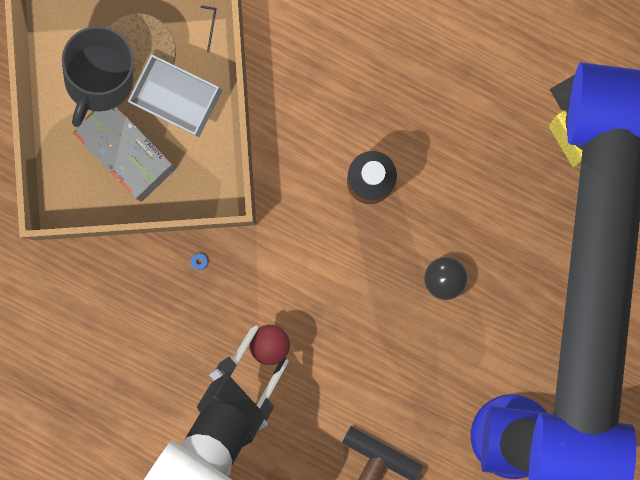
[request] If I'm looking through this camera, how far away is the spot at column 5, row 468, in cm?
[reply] About 232 cm from the camera.
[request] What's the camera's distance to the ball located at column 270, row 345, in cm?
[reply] I'd estimate 219 cm.
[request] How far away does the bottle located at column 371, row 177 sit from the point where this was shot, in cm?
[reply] It's about 217 cm away.
